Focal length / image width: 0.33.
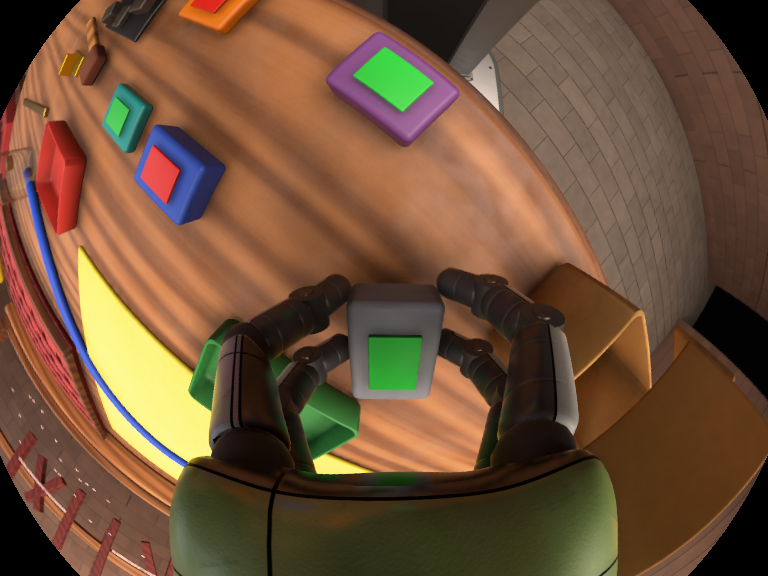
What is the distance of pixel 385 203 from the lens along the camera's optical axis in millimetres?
145

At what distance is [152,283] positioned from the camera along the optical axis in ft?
0.55

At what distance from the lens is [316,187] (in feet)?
0.46

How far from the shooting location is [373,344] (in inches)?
4.50

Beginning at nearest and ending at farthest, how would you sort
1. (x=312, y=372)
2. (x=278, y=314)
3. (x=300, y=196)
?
1. (x=278, y=314)
2. (x=312, y=372)
3. (x=300, y=196)

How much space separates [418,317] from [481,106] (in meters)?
0.13

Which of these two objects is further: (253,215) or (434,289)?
(253,215)

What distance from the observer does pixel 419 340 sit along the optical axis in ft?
0.37

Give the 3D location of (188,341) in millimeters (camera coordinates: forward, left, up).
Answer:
(193, 192, -53)

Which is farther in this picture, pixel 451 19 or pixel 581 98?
pixel 581 98

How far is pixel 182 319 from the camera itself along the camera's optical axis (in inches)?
7.17

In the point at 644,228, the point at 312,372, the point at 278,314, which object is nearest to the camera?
the point at 278,314

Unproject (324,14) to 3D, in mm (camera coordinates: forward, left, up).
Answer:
(90, 38, 176)

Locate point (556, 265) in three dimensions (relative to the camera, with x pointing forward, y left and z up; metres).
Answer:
(0.159, -0.130, 0.017)

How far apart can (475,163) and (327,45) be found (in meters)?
0.12

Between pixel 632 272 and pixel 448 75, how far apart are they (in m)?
1.55

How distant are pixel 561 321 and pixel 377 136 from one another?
0.13m

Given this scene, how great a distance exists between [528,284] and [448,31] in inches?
17.09

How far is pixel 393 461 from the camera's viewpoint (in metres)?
0.26

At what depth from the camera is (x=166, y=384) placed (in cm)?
21.3

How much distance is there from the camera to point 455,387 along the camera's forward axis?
0.21m

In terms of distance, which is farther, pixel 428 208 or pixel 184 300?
pixel 184 300

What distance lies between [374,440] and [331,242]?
216mm
